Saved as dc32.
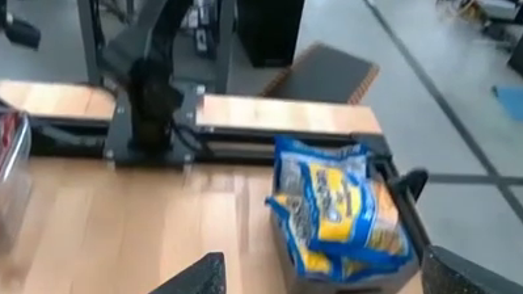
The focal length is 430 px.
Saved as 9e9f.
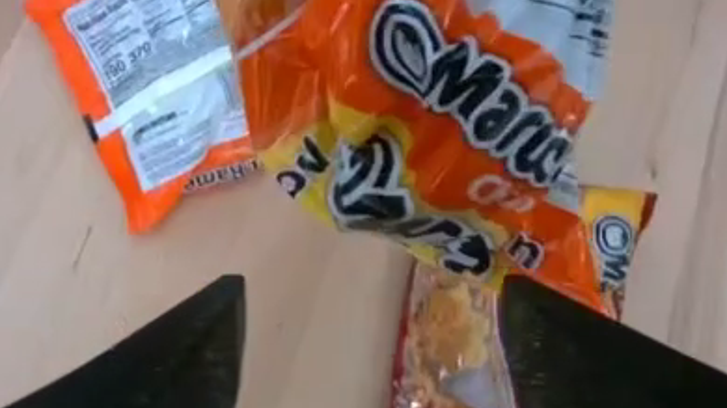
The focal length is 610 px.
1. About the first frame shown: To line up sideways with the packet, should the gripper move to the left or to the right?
right
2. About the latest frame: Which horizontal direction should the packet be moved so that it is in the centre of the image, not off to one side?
right
